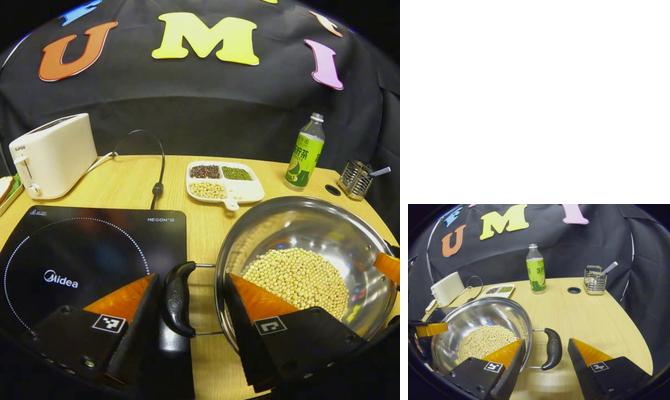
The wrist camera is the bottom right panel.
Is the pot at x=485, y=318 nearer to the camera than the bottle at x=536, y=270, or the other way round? Should be the pot.
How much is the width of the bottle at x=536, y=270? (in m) Just about 0.061 metres.
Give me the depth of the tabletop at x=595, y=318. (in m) Close to 0.246 metres.
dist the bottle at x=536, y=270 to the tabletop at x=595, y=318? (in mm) 259 millimetres or so.
